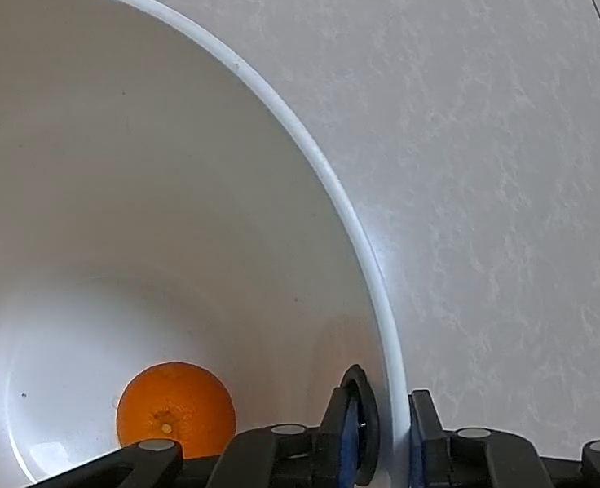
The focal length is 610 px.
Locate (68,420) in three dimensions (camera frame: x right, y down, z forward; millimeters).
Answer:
(-92, 66, 219)

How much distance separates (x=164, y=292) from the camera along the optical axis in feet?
0.707

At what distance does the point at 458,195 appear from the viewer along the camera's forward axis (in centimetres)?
39.5

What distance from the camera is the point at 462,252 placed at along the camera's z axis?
0.387 m

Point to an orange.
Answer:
(174, 419)

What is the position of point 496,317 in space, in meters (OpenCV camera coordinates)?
(0.126, 0.047, 0.379)

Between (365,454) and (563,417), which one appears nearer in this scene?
(365,454)

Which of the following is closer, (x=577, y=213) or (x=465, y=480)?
(x=465, y=480)

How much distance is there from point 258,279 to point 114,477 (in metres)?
0.109

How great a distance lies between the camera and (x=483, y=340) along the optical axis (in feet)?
1.229

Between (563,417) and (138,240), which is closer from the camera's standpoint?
(138,240)

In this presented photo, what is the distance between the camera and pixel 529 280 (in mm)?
386

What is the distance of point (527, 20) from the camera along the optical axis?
0.432m

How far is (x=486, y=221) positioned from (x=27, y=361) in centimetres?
29.5

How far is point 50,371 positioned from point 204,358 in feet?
0.207

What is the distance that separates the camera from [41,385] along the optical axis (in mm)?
220

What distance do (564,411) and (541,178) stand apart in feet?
0.536

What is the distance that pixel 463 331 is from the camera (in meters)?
0.375
